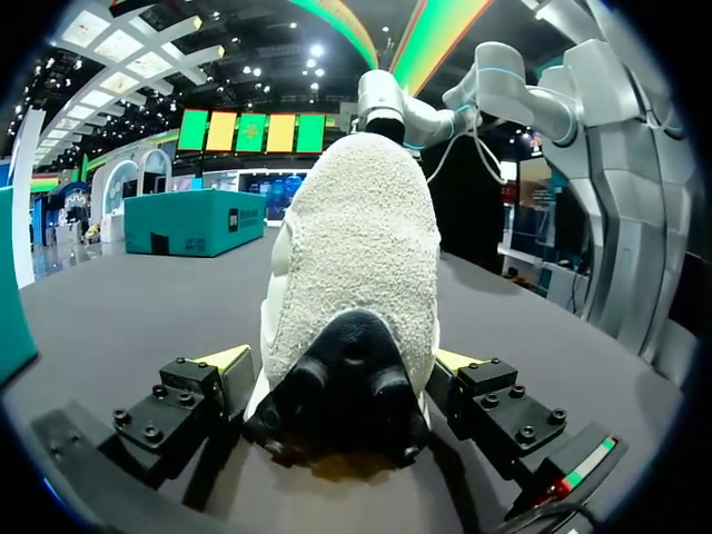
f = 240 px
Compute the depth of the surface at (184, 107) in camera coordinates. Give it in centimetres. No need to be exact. 437
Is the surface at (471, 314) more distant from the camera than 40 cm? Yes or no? no
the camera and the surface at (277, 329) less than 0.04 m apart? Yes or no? no
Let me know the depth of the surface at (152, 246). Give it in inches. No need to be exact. 16
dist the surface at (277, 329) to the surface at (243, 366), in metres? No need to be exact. 0.05
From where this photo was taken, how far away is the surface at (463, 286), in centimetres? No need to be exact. 36
